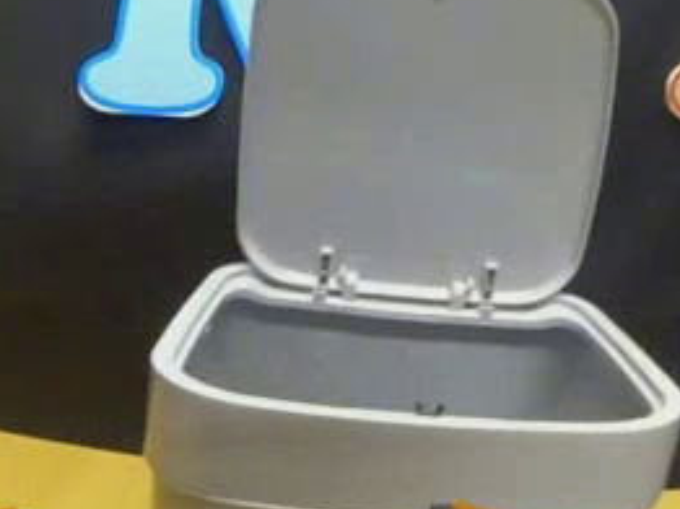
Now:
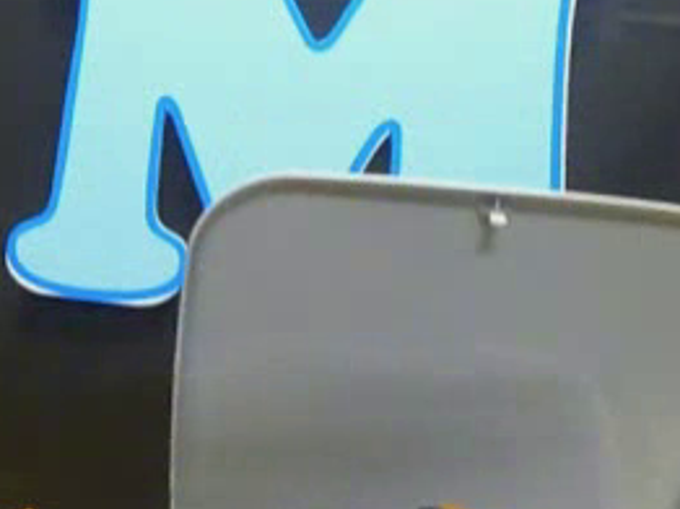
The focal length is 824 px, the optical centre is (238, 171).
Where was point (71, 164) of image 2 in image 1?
[132, 12]
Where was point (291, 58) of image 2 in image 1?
out of view
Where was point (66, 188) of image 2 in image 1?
[128, 30]
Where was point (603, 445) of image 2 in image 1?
[529, 134]
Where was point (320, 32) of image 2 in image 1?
out of view
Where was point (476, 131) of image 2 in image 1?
out of view
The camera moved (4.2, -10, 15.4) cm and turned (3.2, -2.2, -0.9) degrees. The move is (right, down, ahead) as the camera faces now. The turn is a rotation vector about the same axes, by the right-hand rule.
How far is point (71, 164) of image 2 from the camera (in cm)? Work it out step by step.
Match in image 1: (132, 12)
Lens distortion: too large to triangulate
Estimated depth ≈ 48.2 cm
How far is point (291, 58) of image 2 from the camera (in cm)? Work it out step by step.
Match in image 1: out of view, so can't triangulate
Estimated depth ≈ 45.7 cm
